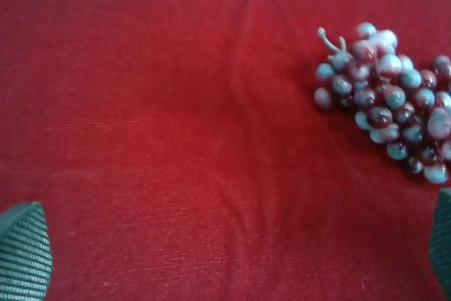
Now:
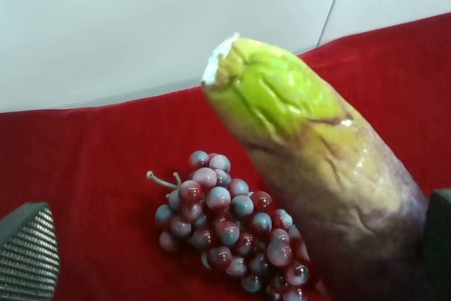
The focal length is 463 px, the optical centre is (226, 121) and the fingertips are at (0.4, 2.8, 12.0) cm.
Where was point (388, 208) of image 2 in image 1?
out of view
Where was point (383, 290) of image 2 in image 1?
out of view
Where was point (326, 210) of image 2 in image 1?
out of view
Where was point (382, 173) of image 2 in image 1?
out of view
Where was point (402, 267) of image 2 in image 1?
out of view
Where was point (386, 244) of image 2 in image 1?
out of view
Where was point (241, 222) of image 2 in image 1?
[406, 92]
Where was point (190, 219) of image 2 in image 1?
[356, 79]
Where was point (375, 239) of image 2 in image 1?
out of view
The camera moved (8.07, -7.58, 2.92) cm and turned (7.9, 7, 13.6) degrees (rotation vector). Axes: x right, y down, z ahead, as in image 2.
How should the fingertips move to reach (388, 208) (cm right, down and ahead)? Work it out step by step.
Same point in image 1: out of view, so can't triangulate
Depth ≈ 11.9 cm
Right of the camera = (x - centre x) * depth / focal length = (388 - 226) * 11.9 / 463 = 4.2 cm
Down from the camera = (y - centre y) * depth / focal length = (208 - 121) * 11.9 / 463 = 2.2 cm
From the fingertips = (right, down, depth) - fingertips = (4.2, 2.2, 11.9) - (0.4, 2.8, 12.0) = (3.8, -0.6, -0.1) cm
Between the fingers? maybe
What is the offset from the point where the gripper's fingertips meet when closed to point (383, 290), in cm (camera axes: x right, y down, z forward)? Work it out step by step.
Same point in image 1: out of view, so can't triangulate
Depth ≈ 12.0 cm
Right of the camera = (x - centre x) * depth / focal length = (383 - 226) * 12.0 / 463 = 4.1 cm
Down from the camera = (y - centre y) * depth / focal length = (290 - 121) * 12.0 / 463 = 4.4 cm
From the fingertips = (right, down, depth) - fingertips = (4.1, 4.4, 12.0) - (0.4, 2.8, 12.0) = (3.7, 1.6, 0.0) cm
Between the fingers? maybe
